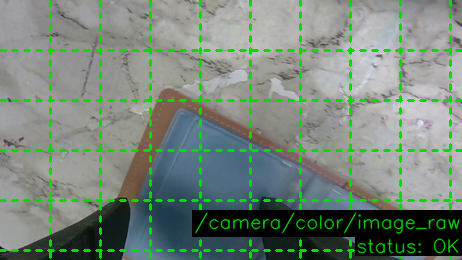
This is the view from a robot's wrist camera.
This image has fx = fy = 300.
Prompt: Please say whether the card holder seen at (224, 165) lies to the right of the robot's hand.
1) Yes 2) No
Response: 1)

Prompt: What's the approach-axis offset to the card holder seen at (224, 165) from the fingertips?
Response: 0.8 in.

